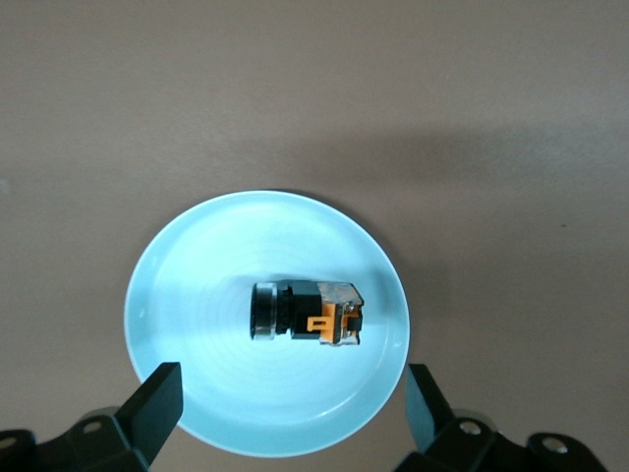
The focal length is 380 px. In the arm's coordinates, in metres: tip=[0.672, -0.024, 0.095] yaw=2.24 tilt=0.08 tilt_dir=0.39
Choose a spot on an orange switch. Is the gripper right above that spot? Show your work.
Orange switch: at (316, 315)
Going straight down, the gripper lands at: (302, 330)
Offset right in the picture ≈ 0.009 m
Offset up in the picture ≈ 0.008 m
Picture right, in the arm's axes = (cos(yaw), sin(yaw)) = (cos(2.24), sin(2.24)) = (-0.620, 0.784)
Picture up, in the arm's axes = (-sin(yaw), cos(yaw)) = (-0.784, -0.620)
Move = offset right × picture right + offset up × picture up = 0.009 × (-0.620, 0.784) + 0.008 × (-0.784, -0.620) = (-0.012, 0.002) m
Target = tip + move = (0.672, -0.024) + (-0.012, 0.002) = (0.660, -0.022) m
Distance to move = √((-0.012)² + 0.002²) = 0.012 m
Lined up (within 0.02 m)? 0.012 < 0.02, so yes
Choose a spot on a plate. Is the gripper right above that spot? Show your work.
Plate: at (206, 275)
Going straight down, the gripper lands at: (302, 330)
Offset right in the picture ≈ -0.065 m
Offset up in the picture ≈ 0.024 m
Picture right, in the arm's axes = (cos(yaw), sin(yaw)) = (cos(2.24), sin(2.24)) = (-0.620, 0.784)
Picture up, in the arm's axes = (-sin(yaw), cos(yaw)) = (-0.784, -0.620)
Move = offset right × picture right + offset up × picture up = -0.065 × (-0.620, 0.784) + 0.024 × (-0.784, -0.620) = (0.021, -0.066) m
Target = tip + move = (0.672, -0.024) + (0.021, -0.066) = (0.693, -0.090) m
Distance to move = √(0.021² + (-0.066)²) = 0.069 m
Lined up (within 0.02 m)? 0.069 ≥ 0.02, so no
